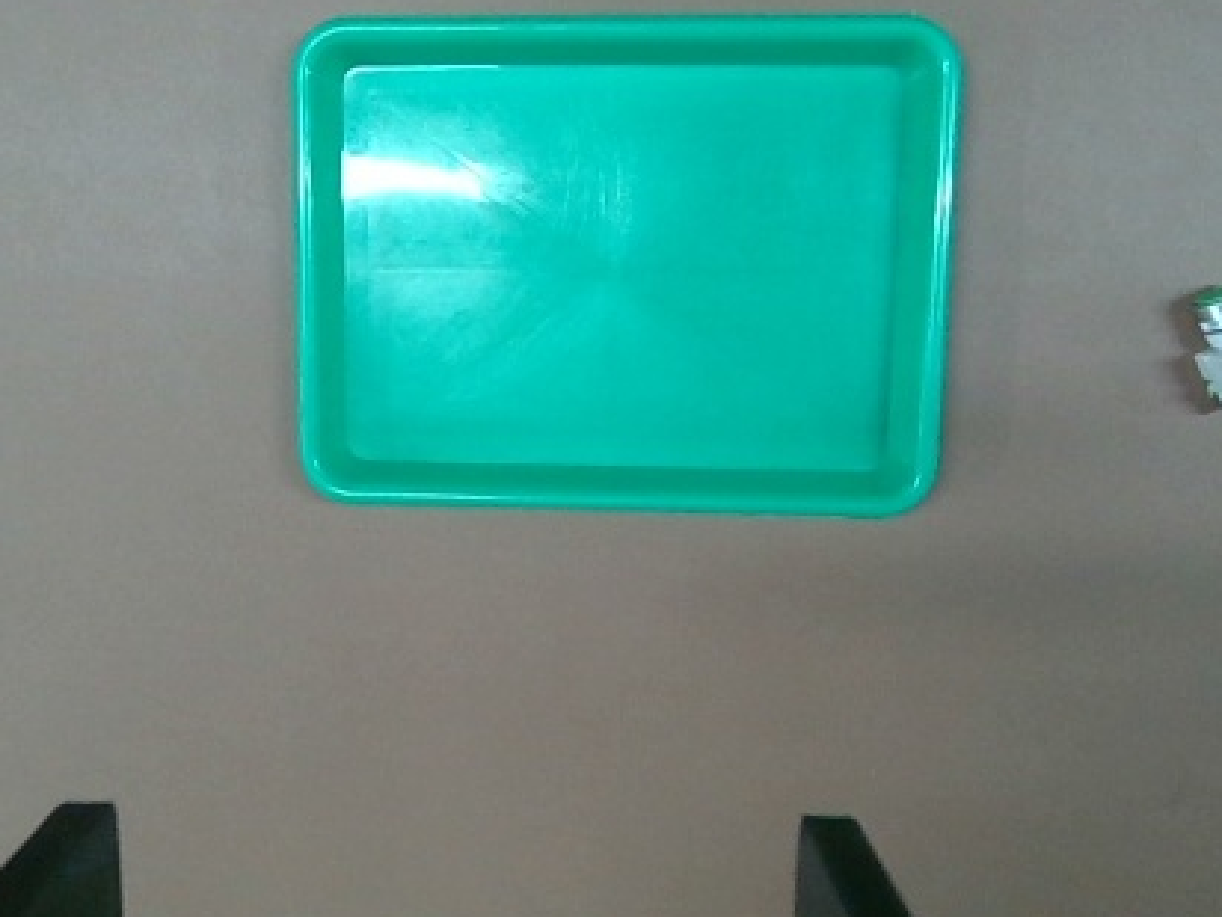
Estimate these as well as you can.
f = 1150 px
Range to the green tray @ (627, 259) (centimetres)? Approx. 61.5 centimetres
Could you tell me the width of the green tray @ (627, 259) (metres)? Approx. 0.339 metres
